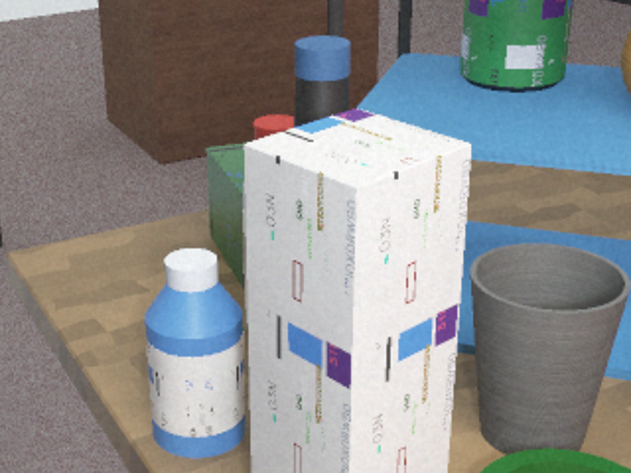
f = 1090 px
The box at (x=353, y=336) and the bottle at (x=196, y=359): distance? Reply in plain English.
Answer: It comes to 15.9 centimetres.
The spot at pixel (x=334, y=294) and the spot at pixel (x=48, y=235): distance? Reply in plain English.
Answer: It comes to 247.0 centimetres.
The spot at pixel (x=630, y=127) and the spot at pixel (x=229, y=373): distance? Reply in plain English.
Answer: It comes to 30.7 centimetres.
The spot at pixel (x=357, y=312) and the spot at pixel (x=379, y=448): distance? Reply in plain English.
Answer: It comes to 8.2 centimetres.
